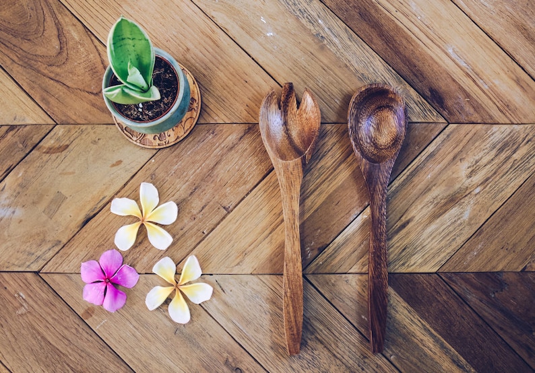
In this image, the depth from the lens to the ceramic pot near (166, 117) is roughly 16.5 inches.
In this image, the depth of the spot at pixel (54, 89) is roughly 19.0 inches.
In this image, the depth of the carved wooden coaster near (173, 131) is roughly 18.7 inches.
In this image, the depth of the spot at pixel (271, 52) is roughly 19.0 inches.
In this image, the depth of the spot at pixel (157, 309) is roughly 18.9 inches.
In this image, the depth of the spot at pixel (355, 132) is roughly 18.7 inches.
